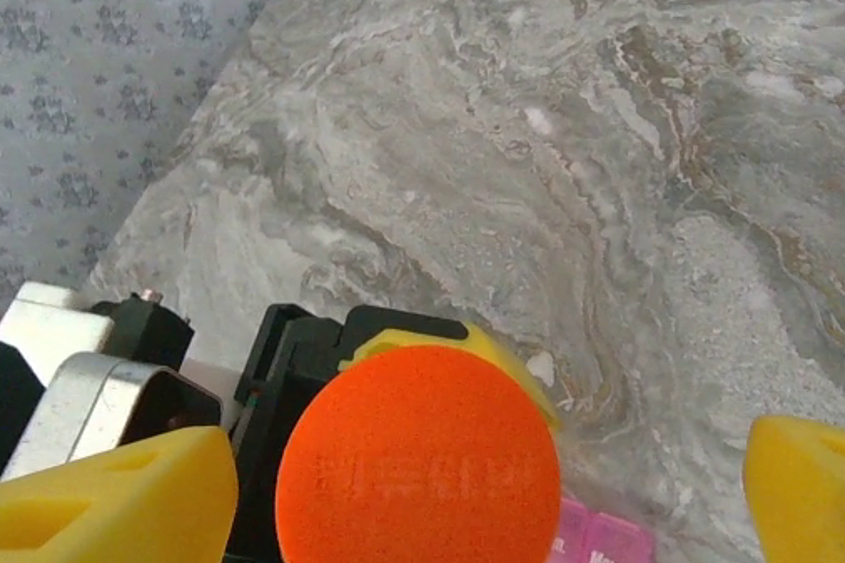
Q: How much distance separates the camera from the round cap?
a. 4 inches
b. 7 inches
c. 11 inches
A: a
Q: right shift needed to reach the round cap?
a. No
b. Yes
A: a
